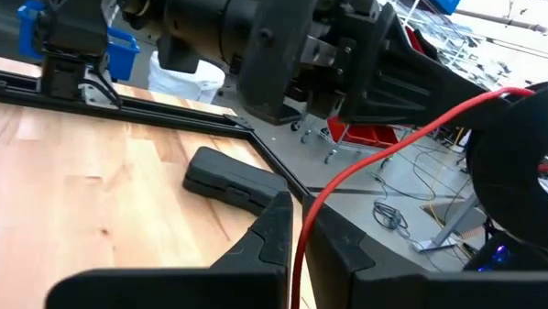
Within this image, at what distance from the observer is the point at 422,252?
2.234 m

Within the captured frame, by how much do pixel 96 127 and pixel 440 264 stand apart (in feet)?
7.982

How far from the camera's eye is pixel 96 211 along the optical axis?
32.4cm

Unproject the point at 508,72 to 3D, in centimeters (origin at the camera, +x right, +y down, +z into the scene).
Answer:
(330.8, -115.4, 420.6)

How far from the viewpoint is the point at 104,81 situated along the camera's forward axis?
51.5cm

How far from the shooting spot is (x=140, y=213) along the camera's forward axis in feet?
1.150

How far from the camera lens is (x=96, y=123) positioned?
1.564ft

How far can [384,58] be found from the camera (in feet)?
0.498

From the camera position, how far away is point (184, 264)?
12.34 inches

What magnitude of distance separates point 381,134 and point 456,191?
5.125 ft

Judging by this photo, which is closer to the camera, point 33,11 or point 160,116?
point 160,116

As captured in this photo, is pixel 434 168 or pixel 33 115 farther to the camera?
pixel 434 168

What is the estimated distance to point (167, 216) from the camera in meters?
0.364

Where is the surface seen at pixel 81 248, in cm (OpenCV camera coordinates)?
(-18.4, 9.0, 27.7)

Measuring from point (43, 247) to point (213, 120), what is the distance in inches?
17.42

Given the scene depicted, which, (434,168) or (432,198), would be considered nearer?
(432,198)

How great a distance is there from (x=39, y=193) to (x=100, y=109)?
0.715ft
